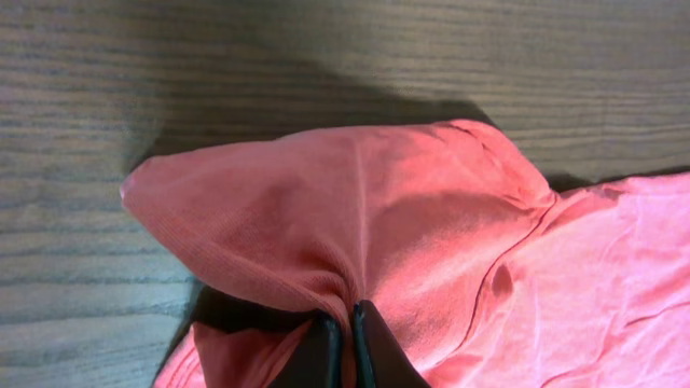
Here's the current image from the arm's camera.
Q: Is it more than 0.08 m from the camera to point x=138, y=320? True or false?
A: true
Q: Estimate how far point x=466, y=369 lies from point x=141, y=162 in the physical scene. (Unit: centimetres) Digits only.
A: 22.5
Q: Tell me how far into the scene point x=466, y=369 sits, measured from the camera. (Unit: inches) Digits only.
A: 9.0
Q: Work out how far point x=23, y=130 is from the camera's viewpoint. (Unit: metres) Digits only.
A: 0.140
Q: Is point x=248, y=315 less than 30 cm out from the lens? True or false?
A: true
